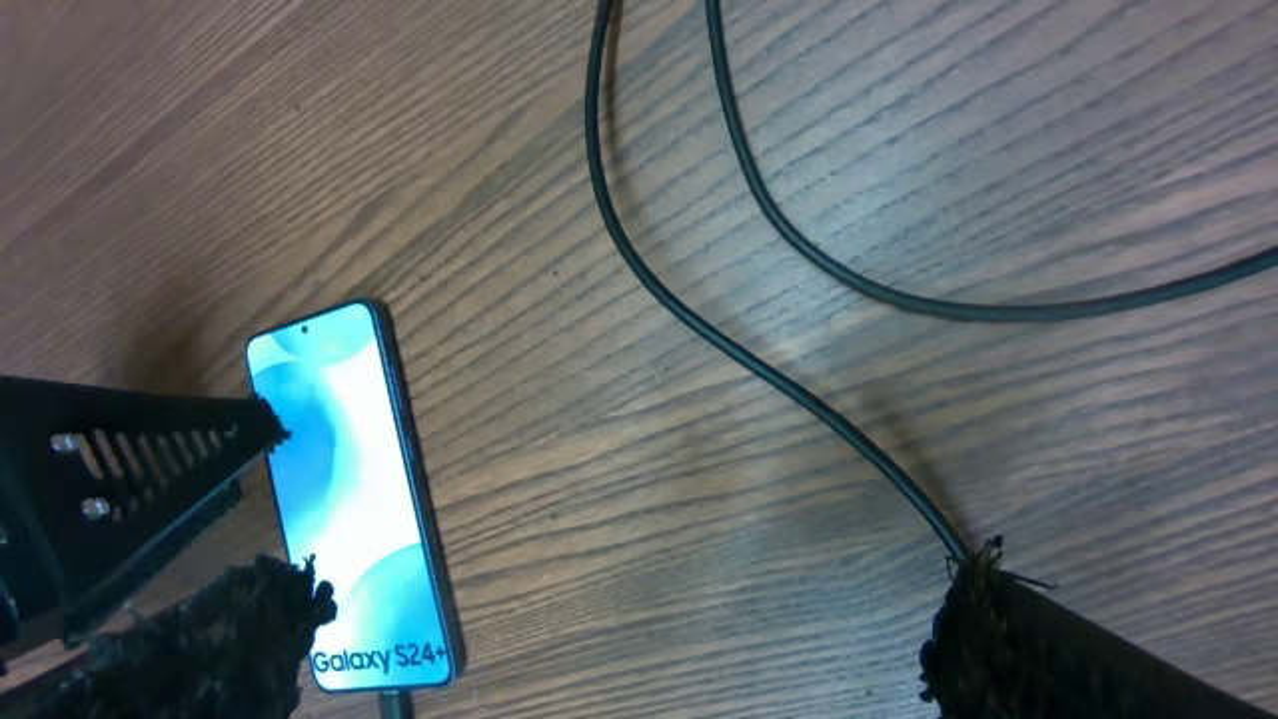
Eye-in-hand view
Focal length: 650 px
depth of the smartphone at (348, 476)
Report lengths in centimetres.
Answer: 26.6 cm.
